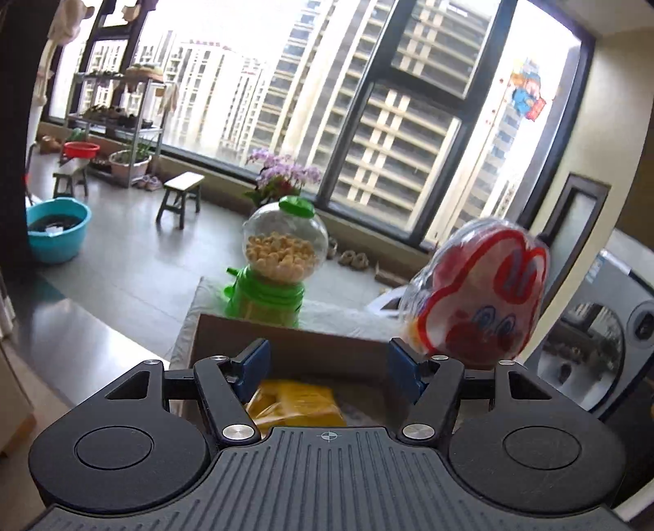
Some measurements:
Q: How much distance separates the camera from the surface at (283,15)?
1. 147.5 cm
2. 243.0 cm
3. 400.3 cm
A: 1.
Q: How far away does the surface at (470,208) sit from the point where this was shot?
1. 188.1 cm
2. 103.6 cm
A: 1.
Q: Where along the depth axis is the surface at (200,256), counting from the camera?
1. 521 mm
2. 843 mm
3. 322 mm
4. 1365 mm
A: 4.
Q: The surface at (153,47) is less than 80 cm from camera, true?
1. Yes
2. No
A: 2.
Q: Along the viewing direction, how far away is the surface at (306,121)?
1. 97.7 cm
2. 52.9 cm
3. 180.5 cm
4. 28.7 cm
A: 3.
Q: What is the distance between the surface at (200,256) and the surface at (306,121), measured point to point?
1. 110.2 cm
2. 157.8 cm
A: 1.
